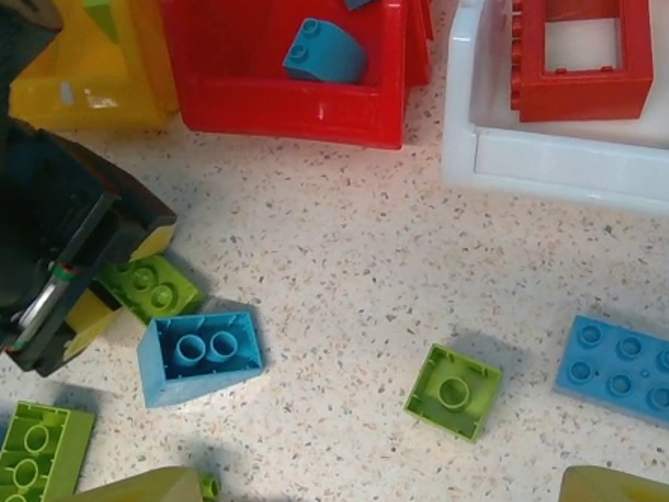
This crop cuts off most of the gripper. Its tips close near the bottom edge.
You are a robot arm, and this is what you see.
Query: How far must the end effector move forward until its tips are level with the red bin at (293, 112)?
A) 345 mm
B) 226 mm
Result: B) 226 mm
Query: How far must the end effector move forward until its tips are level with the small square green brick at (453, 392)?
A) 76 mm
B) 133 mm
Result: B) 133 mm
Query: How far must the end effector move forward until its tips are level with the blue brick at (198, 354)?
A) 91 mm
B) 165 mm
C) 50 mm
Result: B) 165 mm
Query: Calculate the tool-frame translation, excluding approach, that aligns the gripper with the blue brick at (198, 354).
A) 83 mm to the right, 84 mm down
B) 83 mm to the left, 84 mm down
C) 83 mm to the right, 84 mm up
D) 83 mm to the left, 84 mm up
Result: B) 83 mm to the left, 84 mm down
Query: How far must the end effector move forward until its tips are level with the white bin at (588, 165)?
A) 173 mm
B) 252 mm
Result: A) 173 mm
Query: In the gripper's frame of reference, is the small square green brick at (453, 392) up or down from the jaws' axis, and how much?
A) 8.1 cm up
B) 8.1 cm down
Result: B) 8.1 cm down
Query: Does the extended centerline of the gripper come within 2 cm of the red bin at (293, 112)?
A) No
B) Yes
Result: A) No
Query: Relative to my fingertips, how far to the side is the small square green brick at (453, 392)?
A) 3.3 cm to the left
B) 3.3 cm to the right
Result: B) 3.3 cm to the right
